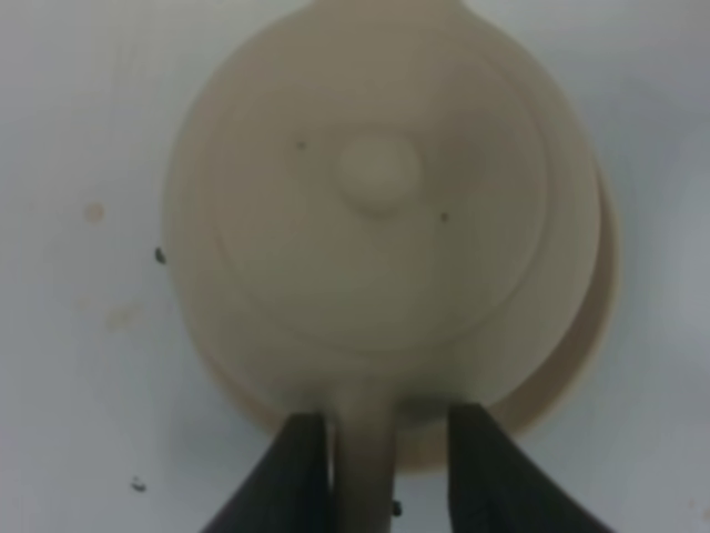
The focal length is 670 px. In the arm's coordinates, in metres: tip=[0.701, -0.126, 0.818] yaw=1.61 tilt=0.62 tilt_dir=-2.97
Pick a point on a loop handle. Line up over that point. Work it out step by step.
Loop handle: at (366, 445)
Where the gripper would land: (372, 435)
Offset right in the image ≈ 0.000 m
Offset up in the image ≈ -0.002 m
Image right, in the arm's axes = (cos(yaw), sin(yaw)) = (cos(1.61), sin(1.61)) = (-0.039, 0.999)
Image up, in the arm's axes = (-sin(yaw), cos(yaw)) = (-0.999, -0.039)
Move = offset right × image right + offset up × image up = 0.000 × (-0.039, 0.999) + (-0.002) × (-0.999, -0.039) = (0.002, 0.000) m
New position = tip + move = (0.701, -0.126) + (0.002, 0.000) = (0.703, -0.126) m
Length of the move = √(0.002² + 0.000²) = 0.002 m
Lined up before the move (within 0.02 m)? 0.002 < 0.02, so yes
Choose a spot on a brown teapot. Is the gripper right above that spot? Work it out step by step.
Brown teapot: at (383, 194)
Where the gripper would land: (372, 435)
Offset right in the image ≈ 0.003 m
Offset up in the image ≈ 0.044 m
Image right, in the arm's axes = (cos(yaw), sin(yaw)) = (cos(1.61), sin(1.61)) = (-0.039, 0.999)
Image up, in the arm's axes = (-sin(yaw), cos(yaw)) = (-0.999, -0.039)
Move = offset right × image right + offset up × image up = 0.003 × (-0.039, 0.999) + 0.044 × (-0.999, -0.039) = (-0.044, 0.001) m
New position = tip + move = (0.701, -0.126) + (-0.044, 0.001) = (0.657, -0.125) m
Length of the move = √((-0.044)² + 0.001²) = 0.044 m
Lined up (within 0.02 m)? 0.044 ≥ 0.02, so no
